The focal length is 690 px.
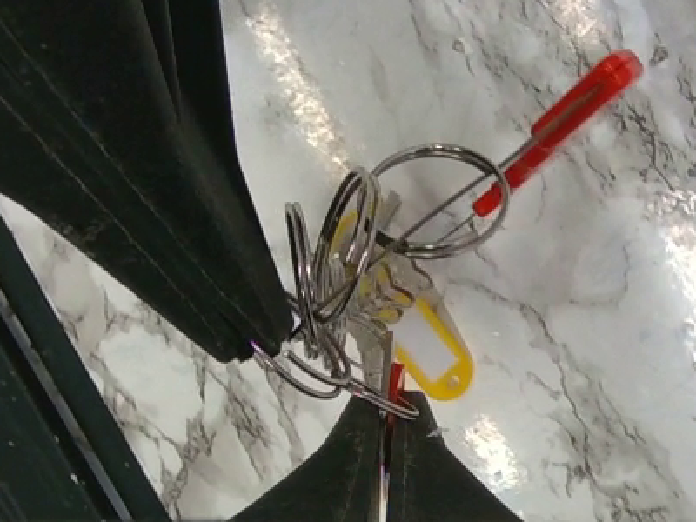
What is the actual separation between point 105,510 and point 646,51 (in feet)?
1.043

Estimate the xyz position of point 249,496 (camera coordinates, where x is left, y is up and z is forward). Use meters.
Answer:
(0.045, -0.108, 0.310)

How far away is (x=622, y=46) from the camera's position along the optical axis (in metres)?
0.234

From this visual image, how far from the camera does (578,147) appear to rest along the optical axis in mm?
244

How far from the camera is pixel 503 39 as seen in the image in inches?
9.70

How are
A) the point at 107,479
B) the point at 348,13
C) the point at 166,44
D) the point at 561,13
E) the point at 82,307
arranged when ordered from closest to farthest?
the point at 166,44 → the point at 561,13 → the point at 348,13 → the point at 82,307 → the point at 107,479

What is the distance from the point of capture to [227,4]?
0.277 meters

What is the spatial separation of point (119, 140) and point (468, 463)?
235 millimetres

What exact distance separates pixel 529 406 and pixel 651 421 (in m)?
0.047

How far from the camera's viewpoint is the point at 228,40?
0.915 ft

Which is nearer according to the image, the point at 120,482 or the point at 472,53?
the point at 472,53

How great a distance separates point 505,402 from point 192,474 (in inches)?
5.91

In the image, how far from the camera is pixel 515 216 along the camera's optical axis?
254 mm

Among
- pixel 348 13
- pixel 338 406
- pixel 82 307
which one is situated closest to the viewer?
pixel 348 13

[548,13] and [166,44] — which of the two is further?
[548,13]

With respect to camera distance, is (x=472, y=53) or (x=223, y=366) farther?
(x=223, y=366)

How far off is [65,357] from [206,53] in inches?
10.24

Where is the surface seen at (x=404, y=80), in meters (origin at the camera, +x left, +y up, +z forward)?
(-0.022, 0.067, 0.260)

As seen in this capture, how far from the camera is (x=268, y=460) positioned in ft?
0.997

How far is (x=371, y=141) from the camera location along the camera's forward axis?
267 mm

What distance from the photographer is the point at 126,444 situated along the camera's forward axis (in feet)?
1.081

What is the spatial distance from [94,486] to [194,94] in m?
0.291

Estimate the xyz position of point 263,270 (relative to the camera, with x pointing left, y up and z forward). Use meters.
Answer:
(0.012, -0.002, 0.104)
